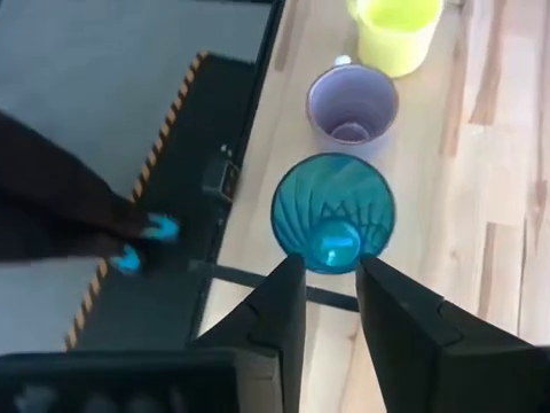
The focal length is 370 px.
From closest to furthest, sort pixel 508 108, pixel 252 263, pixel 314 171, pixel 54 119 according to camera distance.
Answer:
pixel 314 171
pixel 252 263
pixel 508 108
pixel 54 119

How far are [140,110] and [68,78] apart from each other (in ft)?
1.383

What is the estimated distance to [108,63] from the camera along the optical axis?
176.8 centimetres

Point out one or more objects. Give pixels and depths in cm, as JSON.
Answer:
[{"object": "teal tumbler", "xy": [332, 212], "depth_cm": 28.1}]

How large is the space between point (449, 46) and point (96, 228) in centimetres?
103.3

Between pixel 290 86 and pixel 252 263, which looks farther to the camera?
pixel 290 86

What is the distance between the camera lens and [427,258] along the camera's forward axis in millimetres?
440

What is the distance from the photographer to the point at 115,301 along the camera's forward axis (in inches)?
55.44

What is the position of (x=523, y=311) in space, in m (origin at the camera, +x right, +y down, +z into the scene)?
(0.285, 0.121, 0.405)

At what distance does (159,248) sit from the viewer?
1431mm

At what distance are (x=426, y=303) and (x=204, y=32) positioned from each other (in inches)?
73.81

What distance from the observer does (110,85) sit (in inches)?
68.23

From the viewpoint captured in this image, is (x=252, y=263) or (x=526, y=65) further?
(x=526, y=65)

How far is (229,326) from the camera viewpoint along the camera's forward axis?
6.4 cm

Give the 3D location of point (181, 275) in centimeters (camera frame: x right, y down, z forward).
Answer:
(-33.6, 25.2, 138.7)

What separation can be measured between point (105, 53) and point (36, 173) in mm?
1136

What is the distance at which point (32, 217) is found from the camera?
90.1 centimetres

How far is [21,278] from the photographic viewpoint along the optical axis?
59.98 inches
